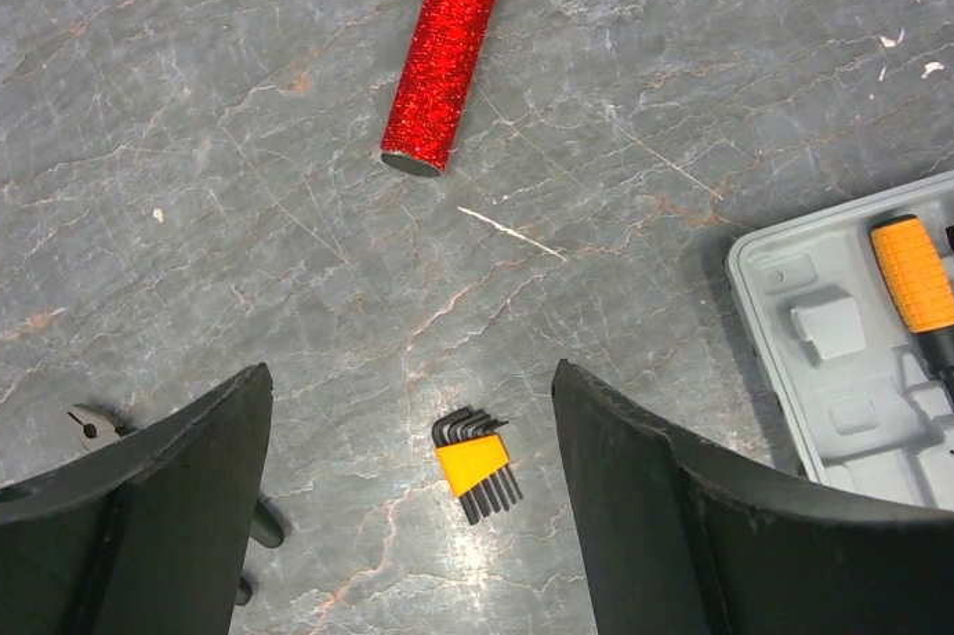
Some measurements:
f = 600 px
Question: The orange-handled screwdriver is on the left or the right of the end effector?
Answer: Confirmed: right.

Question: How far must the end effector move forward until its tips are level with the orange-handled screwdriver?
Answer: That'd be 11.7 centimetres.

